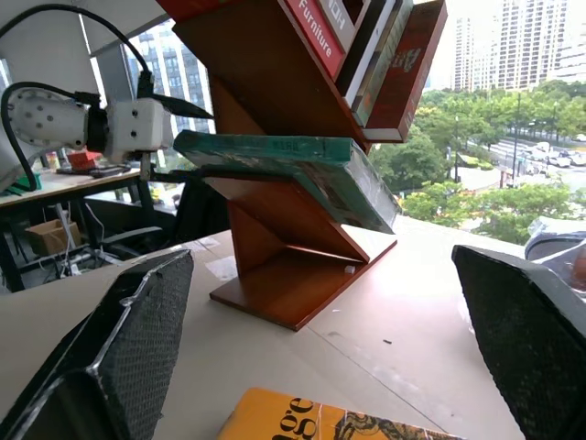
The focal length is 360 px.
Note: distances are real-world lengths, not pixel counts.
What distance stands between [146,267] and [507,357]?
8.1 cm

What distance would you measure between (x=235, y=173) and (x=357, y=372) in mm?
251

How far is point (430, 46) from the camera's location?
1.576 feet

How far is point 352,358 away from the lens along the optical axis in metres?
0.37

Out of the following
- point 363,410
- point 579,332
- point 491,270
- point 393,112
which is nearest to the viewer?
point 579,332

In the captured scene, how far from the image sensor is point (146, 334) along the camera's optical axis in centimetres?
7.0

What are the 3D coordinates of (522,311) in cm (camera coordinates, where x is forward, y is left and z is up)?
(7.2, -4.7, -1.8)

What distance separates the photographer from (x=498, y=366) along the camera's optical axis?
7.9 centimetres

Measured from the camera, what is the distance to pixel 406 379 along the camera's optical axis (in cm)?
33.4

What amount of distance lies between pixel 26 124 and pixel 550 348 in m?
0.45

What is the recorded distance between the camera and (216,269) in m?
0.62

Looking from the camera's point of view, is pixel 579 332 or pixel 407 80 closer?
pixel 579 332

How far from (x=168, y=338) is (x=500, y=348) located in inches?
2.92

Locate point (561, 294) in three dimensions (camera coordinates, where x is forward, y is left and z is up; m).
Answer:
(0.067, -0.051, -0.014)

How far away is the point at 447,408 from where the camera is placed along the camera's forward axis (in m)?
0.30

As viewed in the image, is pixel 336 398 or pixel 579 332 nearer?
pixel 579 332

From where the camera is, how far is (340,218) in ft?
1.51

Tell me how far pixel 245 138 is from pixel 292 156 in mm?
58

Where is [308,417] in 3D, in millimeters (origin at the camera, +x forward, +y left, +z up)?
(265, -15, -147)

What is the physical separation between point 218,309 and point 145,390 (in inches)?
17.39

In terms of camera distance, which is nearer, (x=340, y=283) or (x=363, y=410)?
(x=363, y=410)

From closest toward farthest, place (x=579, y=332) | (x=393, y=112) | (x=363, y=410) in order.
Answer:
(x=579, y=332) → (x=363, y=410) → (x=393, y=112)

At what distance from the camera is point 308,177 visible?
0.37m
